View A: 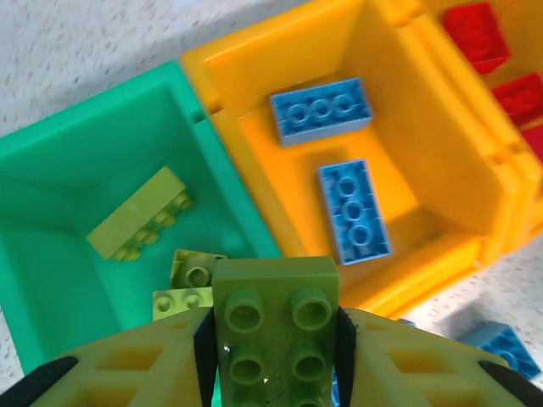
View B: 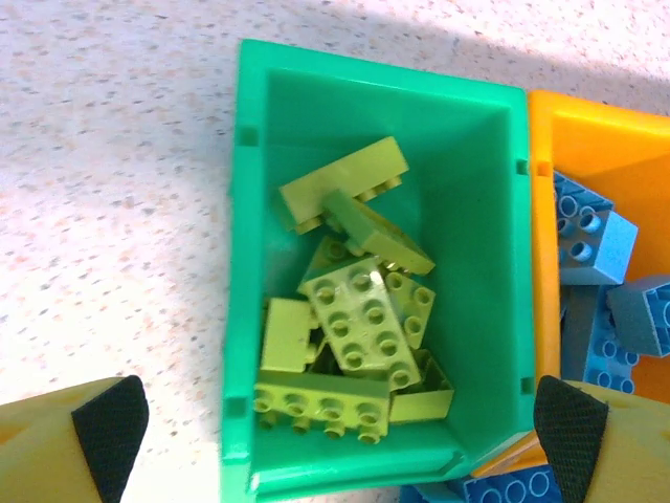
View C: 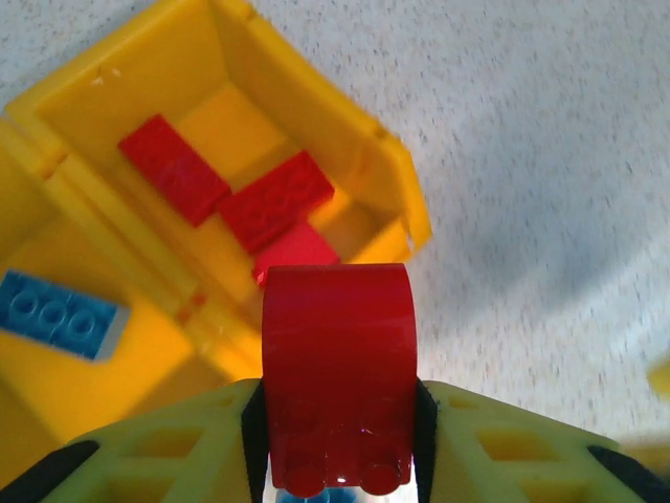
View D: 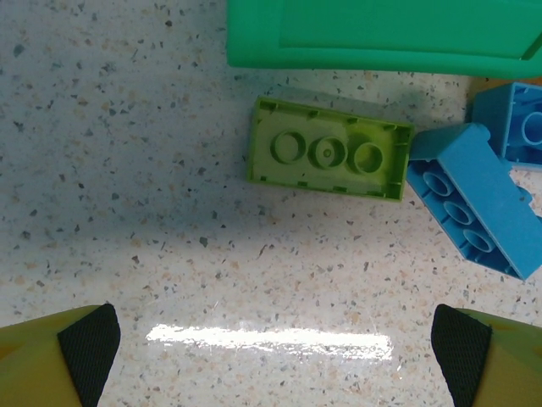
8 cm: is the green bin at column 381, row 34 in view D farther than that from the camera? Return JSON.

{"result": true}

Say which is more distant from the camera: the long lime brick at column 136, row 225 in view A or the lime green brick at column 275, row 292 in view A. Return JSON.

{"result": "long lime brick"}

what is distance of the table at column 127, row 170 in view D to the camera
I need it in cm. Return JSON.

{"result_cm": 12.8}

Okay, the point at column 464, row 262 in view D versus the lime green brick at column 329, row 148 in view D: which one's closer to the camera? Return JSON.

{"result": "lime green brick at column 329, row 148 in view D"}

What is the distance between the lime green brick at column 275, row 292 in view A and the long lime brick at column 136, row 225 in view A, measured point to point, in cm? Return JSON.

{"result_cm": 13.9}

